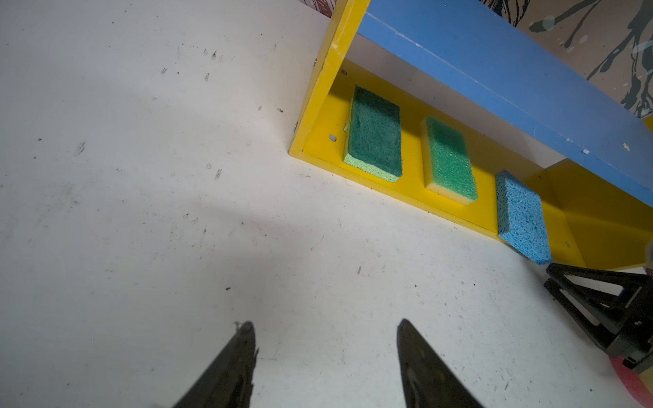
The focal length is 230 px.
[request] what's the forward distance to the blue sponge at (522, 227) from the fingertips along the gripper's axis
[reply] Around 0.20 meters to go.
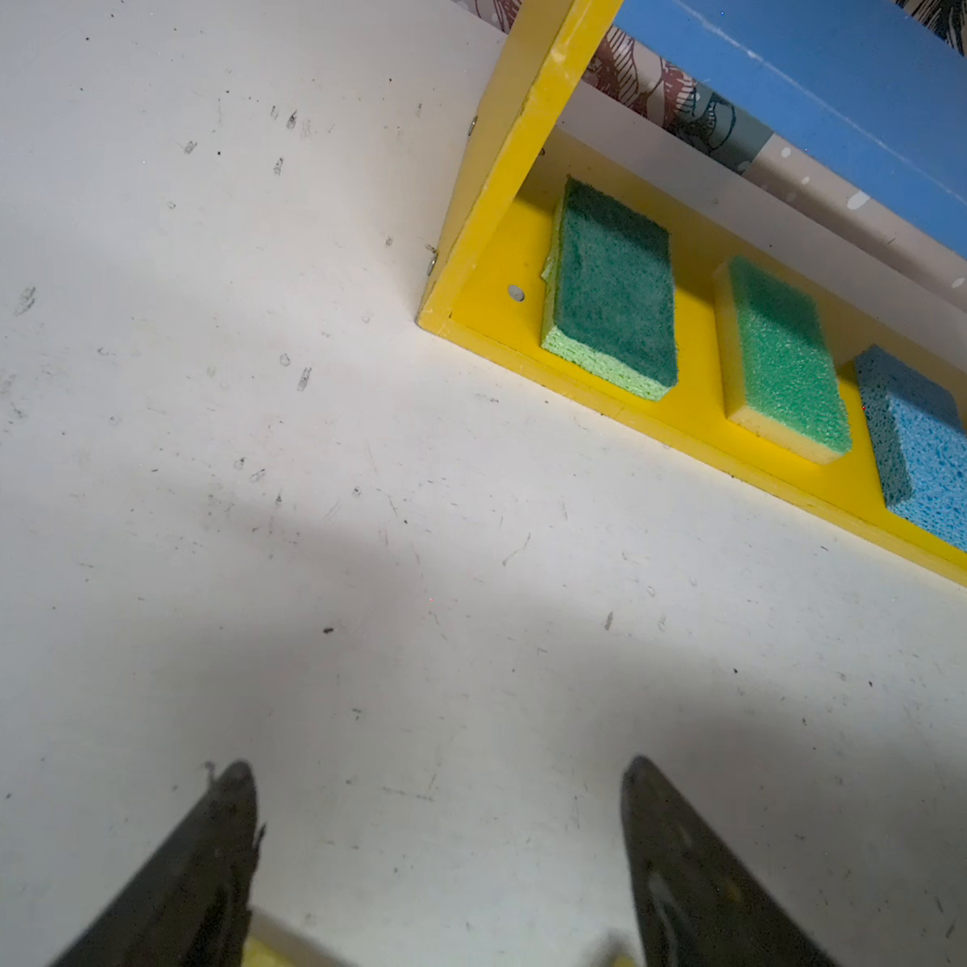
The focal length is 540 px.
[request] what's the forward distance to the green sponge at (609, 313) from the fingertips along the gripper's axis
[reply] Around 0.21 meters to go.
